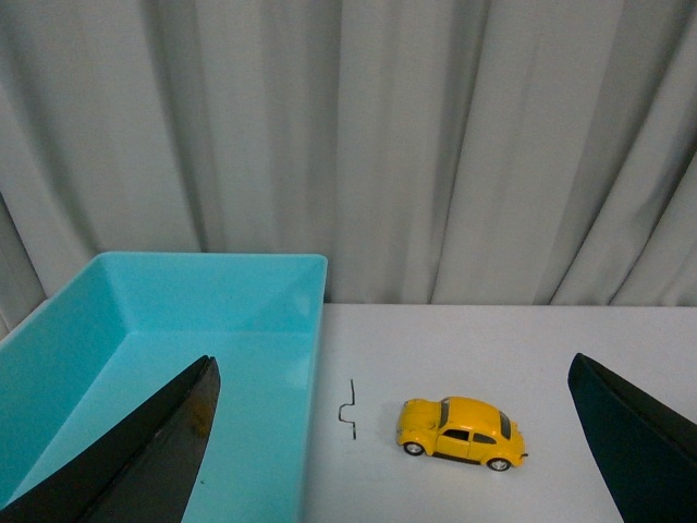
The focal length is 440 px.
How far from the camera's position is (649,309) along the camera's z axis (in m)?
0.560

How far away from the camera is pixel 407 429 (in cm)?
36.7

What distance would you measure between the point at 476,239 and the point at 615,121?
18.1cm

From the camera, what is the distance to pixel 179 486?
8.2 cm

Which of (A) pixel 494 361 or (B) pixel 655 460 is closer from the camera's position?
(B) pixel 655 460

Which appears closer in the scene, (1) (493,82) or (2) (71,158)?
(1) (493,82)

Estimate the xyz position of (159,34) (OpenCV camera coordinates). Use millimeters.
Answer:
(-171, -211, 389)

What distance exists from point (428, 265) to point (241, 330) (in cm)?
23.4

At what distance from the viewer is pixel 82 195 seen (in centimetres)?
47.3

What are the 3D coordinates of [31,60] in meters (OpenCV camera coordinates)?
(-0.293, -0.191, 0.398)

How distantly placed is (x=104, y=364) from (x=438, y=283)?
38.6cm

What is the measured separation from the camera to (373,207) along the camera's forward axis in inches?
18.84

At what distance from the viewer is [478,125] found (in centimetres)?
41.9

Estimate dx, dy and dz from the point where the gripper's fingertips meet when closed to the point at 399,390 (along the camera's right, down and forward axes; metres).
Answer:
(0.042, 0.102, 0.334)

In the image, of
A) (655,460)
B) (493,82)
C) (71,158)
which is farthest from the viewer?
(71,158)

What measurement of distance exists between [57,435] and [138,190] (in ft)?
0.799

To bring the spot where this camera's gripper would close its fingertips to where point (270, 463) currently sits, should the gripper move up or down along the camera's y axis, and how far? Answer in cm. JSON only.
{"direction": "down", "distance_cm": 14.0}

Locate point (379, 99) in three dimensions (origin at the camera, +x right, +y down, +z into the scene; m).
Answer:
(0.030, -0.159, 0.409)

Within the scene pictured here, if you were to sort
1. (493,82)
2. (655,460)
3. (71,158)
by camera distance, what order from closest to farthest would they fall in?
(655,460)
(493,82)
(71,158)

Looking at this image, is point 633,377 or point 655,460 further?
point 633,377

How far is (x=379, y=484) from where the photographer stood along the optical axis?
34.9 centimetres

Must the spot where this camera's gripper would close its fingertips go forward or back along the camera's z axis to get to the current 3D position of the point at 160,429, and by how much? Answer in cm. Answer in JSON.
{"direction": "back", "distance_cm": 2.8}

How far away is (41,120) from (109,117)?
0.234 ft

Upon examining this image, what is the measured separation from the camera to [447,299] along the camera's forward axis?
556 millimetres

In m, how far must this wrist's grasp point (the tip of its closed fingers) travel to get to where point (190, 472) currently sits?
0.048

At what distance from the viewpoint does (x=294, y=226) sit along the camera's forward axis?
49.6cm

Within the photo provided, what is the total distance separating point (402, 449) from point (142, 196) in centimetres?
36.4
